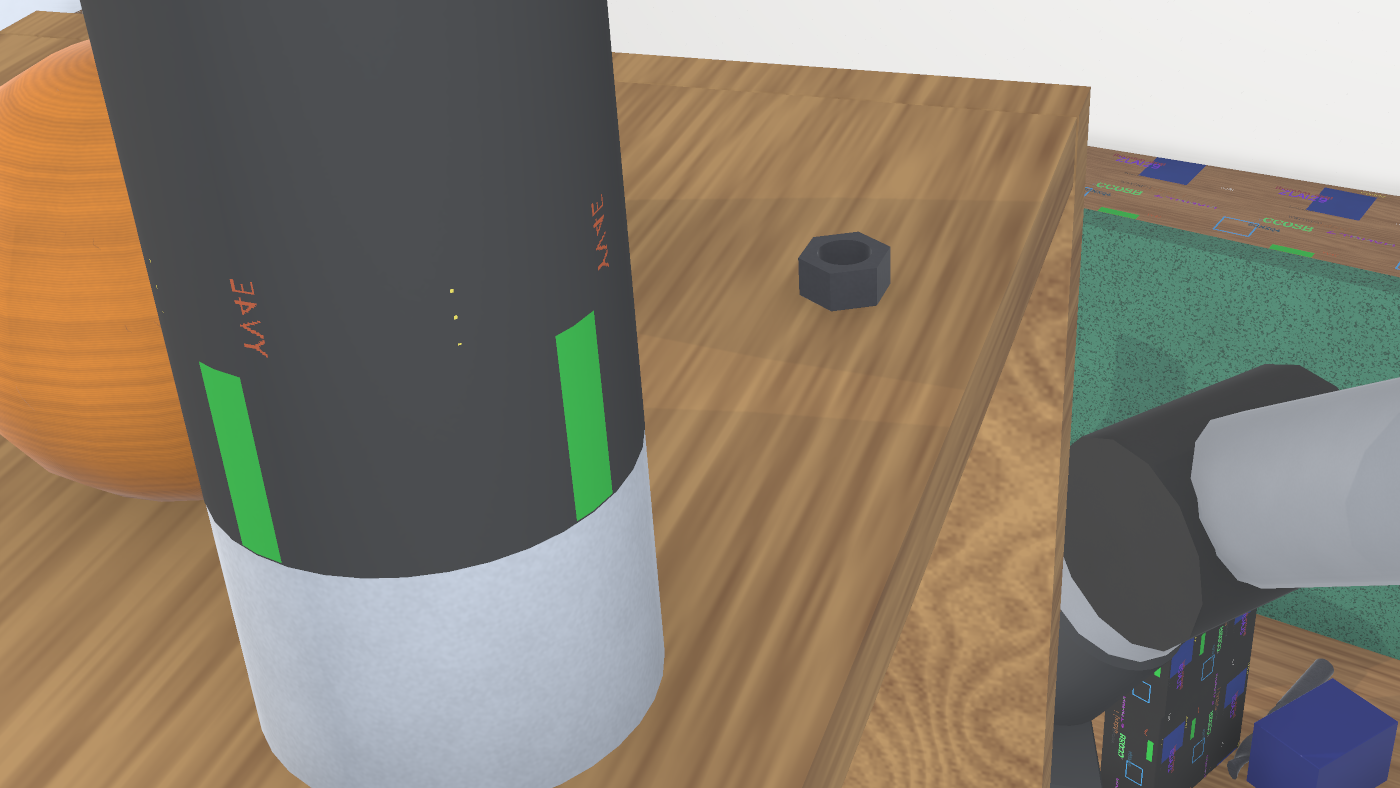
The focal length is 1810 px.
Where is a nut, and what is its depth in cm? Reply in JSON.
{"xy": [844, 271], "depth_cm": 34.9}
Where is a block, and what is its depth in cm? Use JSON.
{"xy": [1322, 742], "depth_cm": 100.8}
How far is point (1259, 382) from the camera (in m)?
0.684
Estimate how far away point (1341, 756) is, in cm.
99.9
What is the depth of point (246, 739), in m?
0.258
